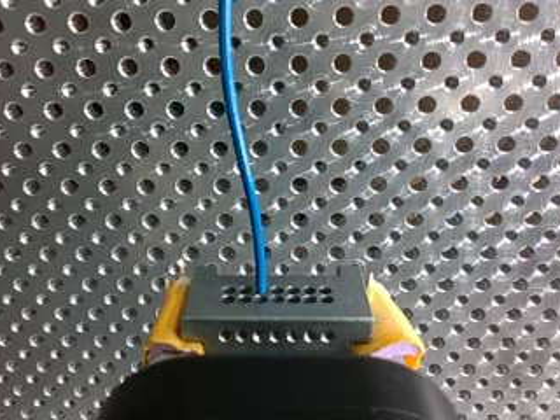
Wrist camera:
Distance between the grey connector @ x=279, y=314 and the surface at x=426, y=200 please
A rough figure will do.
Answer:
180 mm.
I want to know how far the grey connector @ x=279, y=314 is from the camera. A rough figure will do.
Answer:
113 mm.
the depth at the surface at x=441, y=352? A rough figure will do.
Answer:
314 mm.
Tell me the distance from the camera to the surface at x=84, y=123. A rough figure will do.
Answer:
261 mm.
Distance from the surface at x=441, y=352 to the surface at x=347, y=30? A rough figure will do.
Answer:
193 mm.
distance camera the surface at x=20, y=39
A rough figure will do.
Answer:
245 mm.
